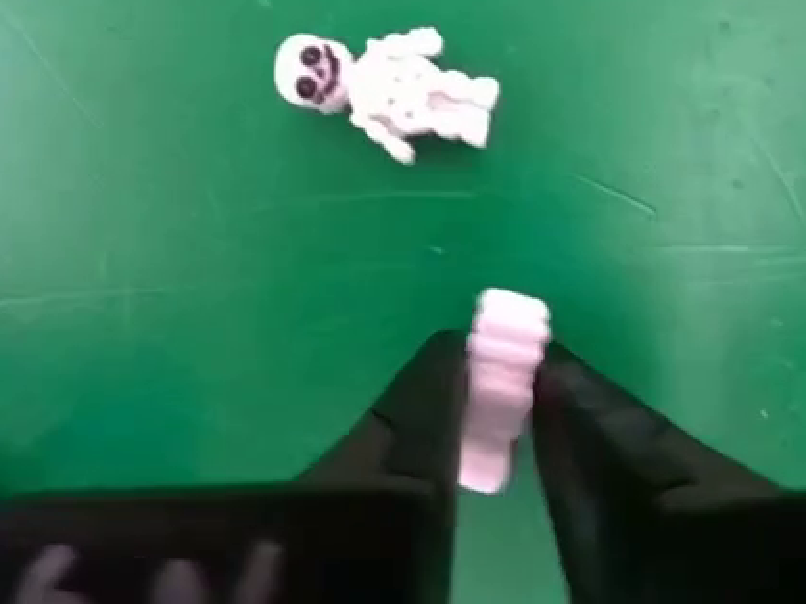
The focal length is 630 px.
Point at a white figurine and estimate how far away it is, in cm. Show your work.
Position in the image: (503, 365)
Opposite edges: (469, 489), (519, 295)
Apparent size = sqrt((519 - 469)**2 + (489 - 295)**2) = 200 px
Actual size ~ 3.3 cm
Depth = focal length * actual size / apparent size = 630 * 3.3 / 200 = 10.4 cm
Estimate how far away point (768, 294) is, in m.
0.111
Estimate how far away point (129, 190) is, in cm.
11.6
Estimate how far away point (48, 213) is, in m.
0.118
